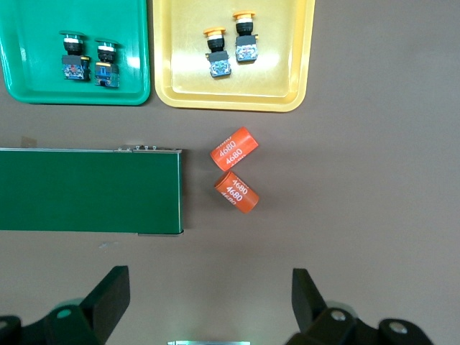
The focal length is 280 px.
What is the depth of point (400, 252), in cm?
60.4
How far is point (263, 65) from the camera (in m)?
0.502
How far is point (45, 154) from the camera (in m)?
0.470
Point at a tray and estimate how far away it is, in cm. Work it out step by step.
Location: (270, 84)
Opposite edges: (154, 56), (308, 56)
Size in pixels = 308 − 154 = 154 px
Real size ≈ 26.4 cm
Depth = focal length × real size / size in pixels = 280 × 26.4 / 154 = 48.0 cm
